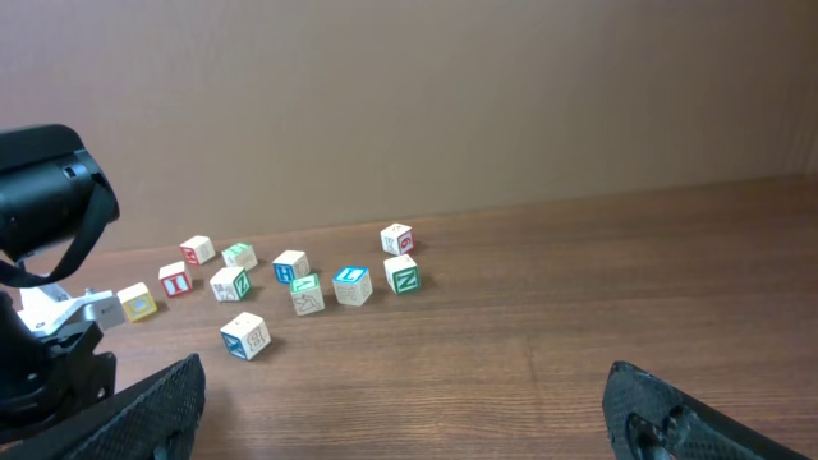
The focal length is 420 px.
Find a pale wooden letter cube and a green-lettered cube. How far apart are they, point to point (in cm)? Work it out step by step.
Pale wooden letter cube: at (197, 248), depth ~ 58.8 cm
Green-lettered cube: at (401, 267), depth ~ 45.1 cm
Difference across the image ~ 29.2 cm
Depth difference = 58.8 - 45.1 = 13.7 cm
Straight-line distance = sqrt(difference across the image**2 + depth difference**2) = sqrt(29.2**2 + 13.7**2) = 32.3 cm
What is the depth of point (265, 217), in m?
0.656
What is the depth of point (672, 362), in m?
0.315
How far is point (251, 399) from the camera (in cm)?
34.7
